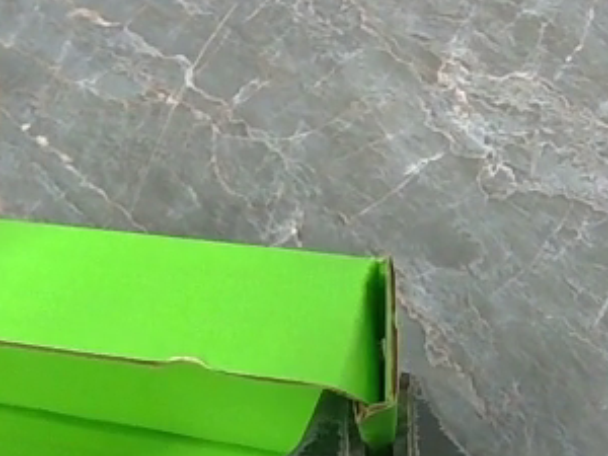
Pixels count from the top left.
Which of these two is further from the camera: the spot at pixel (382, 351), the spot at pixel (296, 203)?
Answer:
spot at pixel (296, 203)
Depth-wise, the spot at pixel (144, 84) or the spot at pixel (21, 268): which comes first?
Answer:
spot at pixel (21, 268)
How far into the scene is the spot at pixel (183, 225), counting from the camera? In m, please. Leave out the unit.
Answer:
0.219
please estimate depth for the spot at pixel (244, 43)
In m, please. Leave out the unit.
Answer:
0.242
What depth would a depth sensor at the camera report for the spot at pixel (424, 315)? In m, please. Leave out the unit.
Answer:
0.200
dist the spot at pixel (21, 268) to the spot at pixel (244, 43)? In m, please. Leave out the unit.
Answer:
0.134
